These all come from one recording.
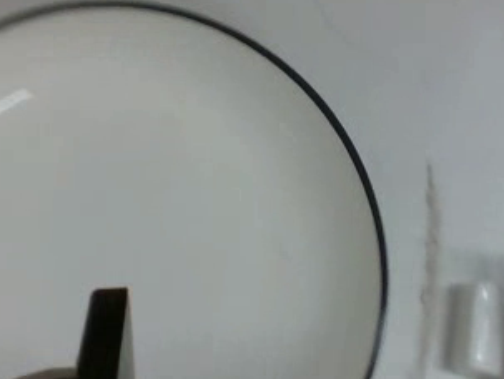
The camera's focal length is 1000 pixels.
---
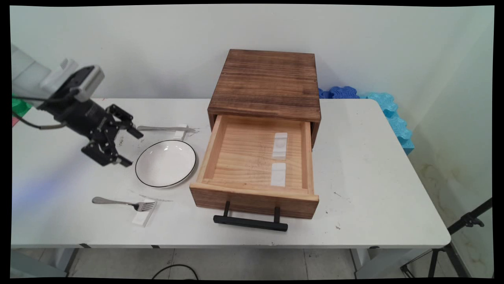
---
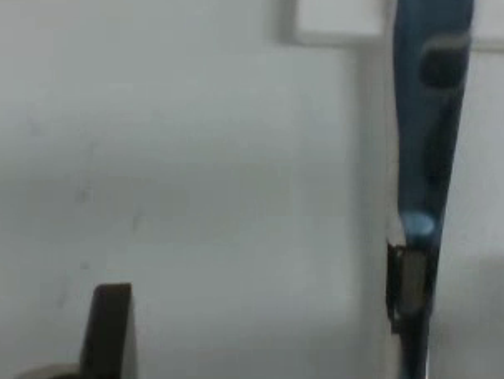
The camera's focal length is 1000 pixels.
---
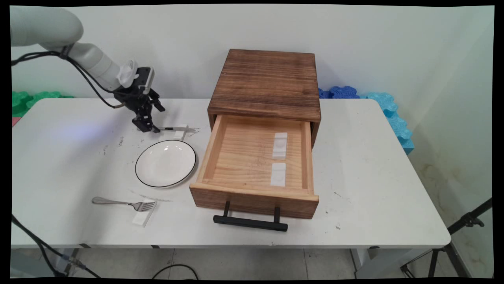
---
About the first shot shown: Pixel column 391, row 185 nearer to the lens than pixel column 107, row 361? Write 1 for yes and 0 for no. 0
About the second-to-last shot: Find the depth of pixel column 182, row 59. Its depth is about 242 millimetres.
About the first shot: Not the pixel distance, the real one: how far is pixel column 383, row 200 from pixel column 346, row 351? Around 63 millimetres, point to point.
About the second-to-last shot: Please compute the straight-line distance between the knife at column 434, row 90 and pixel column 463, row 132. Just about 22 millimetres.
